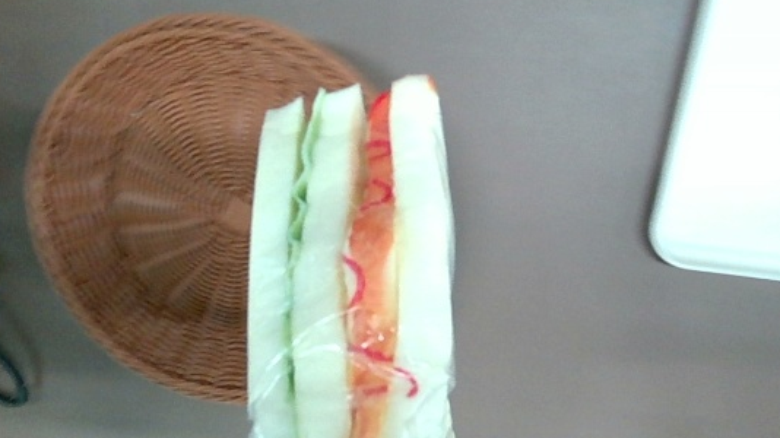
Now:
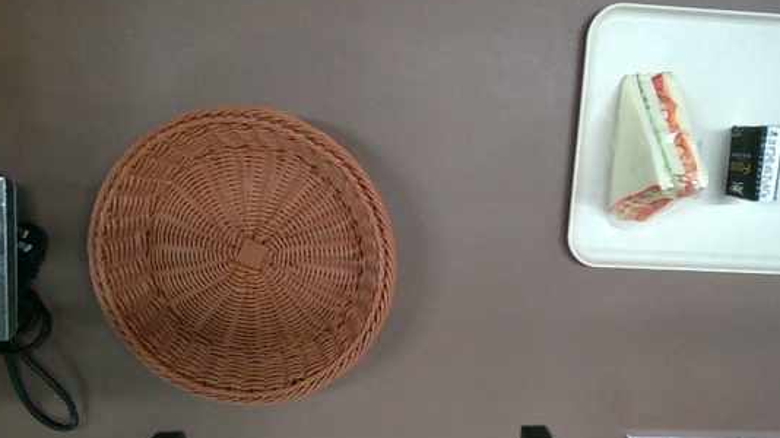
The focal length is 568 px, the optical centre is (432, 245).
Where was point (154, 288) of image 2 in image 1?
[114, 248]
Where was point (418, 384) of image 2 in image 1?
hidden
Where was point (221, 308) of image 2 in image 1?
[198, 280]
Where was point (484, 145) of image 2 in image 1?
[553, 95]
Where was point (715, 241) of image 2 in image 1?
out of view
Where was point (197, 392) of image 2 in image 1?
[162, 383]
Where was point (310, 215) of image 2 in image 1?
hidden
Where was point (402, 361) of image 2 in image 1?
hidden
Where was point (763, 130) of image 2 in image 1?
out of view
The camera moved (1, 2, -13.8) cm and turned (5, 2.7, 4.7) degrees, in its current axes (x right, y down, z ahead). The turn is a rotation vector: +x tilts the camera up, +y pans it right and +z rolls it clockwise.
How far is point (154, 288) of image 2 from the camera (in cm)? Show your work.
Same point in image 1: (114, 248)
Lens distortion: small
Without the rotation = (114, 248) rotated by (-5, -2.7, -4.7) degrees = (79, 327)
Disparity in x = 79 - 154 = -75 px
Pixels from centre = 79 - 432 = -353 px
Depth = (focal length · move right - pixels from centre · move ahead) / disparity = (568 · 1 - (-353) · (-13.8)) / (-75) = (568 - 4871.4) / (-75) = -4303.4 / (-75) = 57.4 cm
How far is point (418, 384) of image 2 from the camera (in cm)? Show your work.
Same point in image 1: hidden, so can't triangulate
Depth ≈ 63.5 cm
